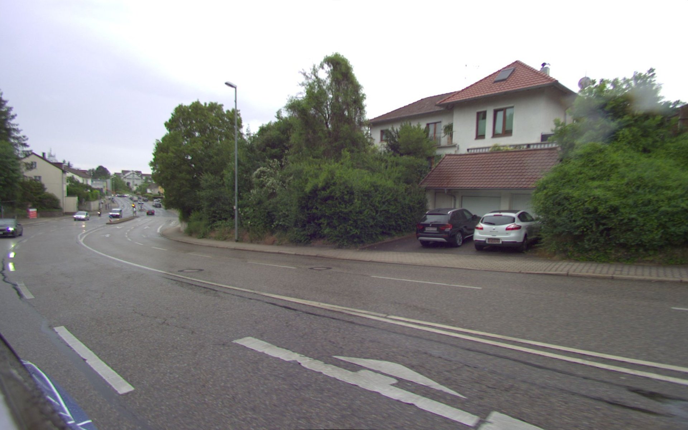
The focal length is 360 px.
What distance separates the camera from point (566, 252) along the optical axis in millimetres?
11206

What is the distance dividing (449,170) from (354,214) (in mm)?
6096

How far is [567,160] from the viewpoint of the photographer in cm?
1436

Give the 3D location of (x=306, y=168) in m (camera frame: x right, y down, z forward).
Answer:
(-1.51, -2.05, 16.69)

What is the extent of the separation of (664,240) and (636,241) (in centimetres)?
57

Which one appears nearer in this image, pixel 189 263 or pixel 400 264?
pixel 400 264

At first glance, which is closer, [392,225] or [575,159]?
[575,159]

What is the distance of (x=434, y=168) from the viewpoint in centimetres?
2389

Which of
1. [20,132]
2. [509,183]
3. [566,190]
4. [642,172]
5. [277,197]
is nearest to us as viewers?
[642,172]

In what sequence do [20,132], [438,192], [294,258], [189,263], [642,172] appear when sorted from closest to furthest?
1. [642,172]
2. [189,263]
3. [294,258]
4. [438,192]
5. [20,132]

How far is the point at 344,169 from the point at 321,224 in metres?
4.32

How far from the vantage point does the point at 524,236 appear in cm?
1270

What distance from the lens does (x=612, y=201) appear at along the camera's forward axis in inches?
389

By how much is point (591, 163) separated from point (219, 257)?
1386 cm

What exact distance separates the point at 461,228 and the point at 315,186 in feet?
22.9

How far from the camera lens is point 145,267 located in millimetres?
11634

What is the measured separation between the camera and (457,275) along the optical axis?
9329 millimetres

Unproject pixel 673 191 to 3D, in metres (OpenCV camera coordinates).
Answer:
(8.90, -0.58, 9.50)

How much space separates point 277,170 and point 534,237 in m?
15.9

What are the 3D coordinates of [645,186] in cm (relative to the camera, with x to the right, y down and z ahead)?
(852, -74, 994)

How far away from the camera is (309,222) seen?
62.0ft

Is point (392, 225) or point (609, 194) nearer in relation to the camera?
point (609, 194)

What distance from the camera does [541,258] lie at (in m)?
11.5
